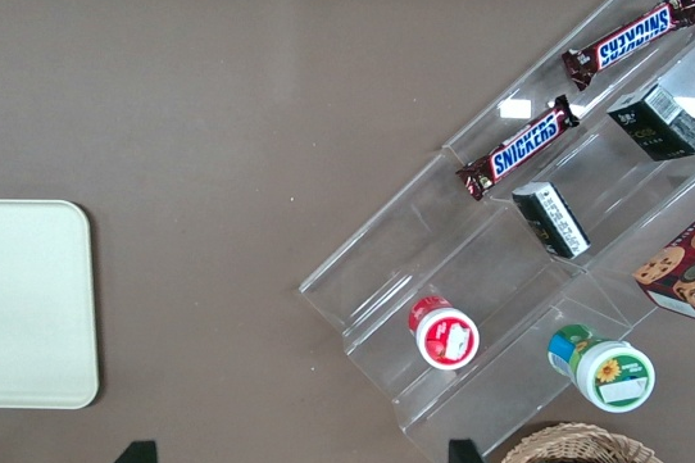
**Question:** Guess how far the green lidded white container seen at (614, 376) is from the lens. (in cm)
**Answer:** Somewhere near 37.0 centimetres.

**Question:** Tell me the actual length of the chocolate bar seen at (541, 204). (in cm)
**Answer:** Around 7.6 centimetres, longest side.

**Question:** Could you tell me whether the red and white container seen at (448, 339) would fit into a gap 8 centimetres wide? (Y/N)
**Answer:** Y

